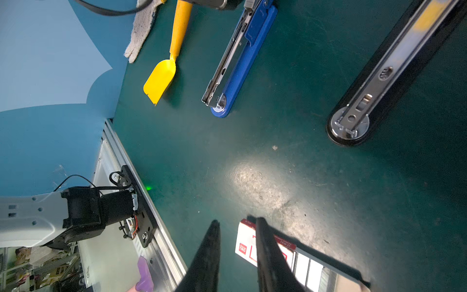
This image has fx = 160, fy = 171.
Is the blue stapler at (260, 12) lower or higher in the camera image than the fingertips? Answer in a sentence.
The blue stapler at (260, 12) is higher in the camera image.
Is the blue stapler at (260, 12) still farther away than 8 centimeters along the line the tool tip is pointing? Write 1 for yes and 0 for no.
1
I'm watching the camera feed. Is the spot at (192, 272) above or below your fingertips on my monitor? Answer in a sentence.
In the image, the spot at (192, 272) is below the fingertips.
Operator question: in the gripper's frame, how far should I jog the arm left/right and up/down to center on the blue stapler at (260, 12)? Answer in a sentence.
To line the gripper up with the blue stapler at (260, 12) in its own frame, it should move 3.3 centimeters right and 12.0 centimeters up.
